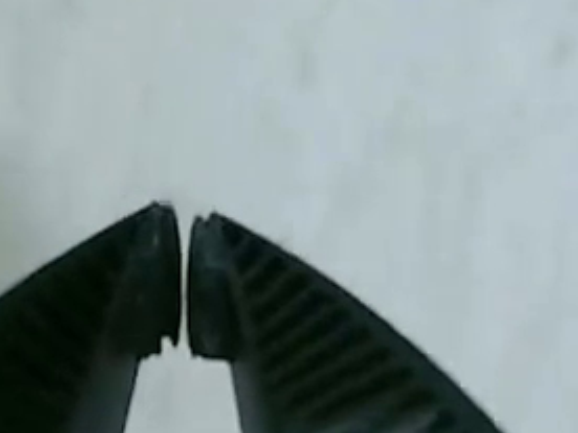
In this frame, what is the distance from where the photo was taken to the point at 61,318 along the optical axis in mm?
113

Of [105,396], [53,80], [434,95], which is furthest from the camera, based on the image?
[434,95]

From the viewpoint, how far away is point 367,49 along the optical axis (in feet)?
0.700

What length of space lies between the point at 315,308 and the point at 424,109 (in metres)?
0.105

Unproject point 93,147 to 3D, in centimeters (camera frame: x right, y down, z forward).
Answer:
(-3.9, -1.4, 18.8)

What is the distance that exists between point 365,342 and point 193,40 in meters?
0.110

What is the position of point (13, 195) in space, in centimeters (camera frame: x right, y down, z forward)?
(-5.3, -0.4, 18.1)

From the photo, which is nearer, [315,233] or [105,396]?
[105,396]

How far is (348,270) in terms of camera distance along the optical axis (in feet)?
0.636

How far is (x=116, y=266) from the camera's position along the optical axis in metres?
0.127

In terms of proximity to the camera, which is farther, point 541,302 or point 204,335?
point 541,302

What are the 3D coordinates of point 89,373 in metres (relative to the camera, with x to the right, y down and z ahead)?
(-0.022, 0.017, 0.104)

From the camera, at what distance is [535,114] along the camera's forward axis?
22.0 cm

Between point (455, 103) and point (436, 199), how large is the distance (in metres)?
0.025

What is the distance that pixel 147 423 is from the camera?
0.570ft

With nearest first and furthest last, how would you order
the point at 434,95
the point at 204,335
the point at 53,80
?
the point at 204,335
the point at 53,80
the point at 434,95

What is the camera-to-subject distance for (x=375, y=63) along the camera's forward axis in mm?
213

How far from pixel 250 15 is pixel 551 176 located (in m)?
0.077

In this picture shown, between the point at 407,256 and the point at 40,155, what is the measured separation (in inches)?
3.05

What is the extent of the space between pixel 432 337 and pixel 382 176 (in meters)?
0.035

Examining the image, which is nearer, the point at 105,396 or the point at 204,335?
the point at 105,396

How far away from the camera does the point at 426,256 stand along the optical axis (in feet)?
0.655

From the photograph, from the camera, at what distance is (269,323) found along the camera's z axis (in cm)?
11.4
